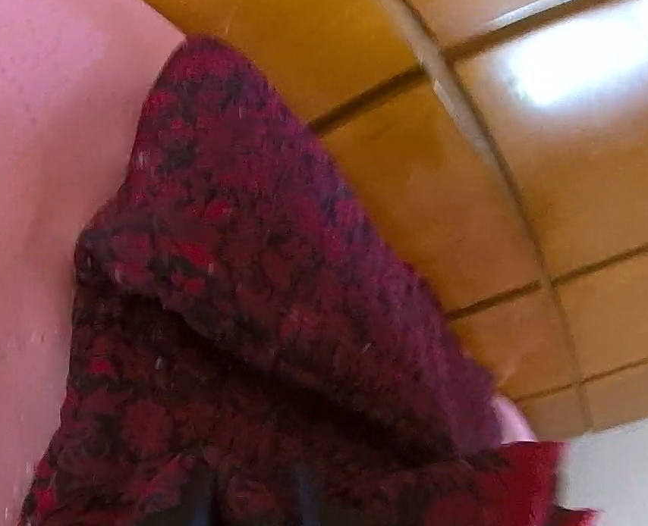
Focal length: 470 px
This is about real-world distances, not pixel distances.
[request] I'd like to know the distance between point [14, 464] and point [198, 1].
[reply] 17 inches
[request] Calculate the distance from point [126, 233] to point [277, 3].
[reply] 14 inches
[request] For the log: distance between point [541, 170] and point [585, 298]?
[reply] 11 inches
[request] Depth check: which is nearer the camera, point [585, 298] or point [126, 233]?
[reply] point [126, 233]
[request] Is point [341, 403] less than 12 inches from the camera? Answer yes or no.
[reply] yes
